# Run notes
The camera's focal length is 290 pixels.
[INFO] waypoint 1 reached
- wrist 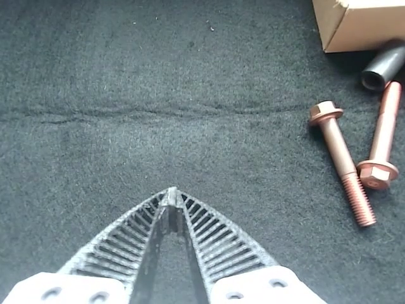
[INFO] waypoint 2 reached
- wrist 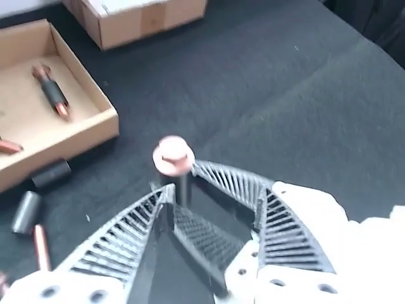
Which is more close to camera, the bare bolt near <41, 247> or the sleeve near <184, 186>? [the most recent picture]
The sleeve
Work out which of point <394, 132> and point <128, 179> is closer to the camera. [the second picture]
Point <128, 179>
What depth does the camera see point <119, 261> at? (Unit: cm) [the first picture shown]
8.6 cm
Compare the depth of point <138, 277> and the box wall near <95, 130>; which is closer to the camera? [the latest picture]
Point <138, 277>
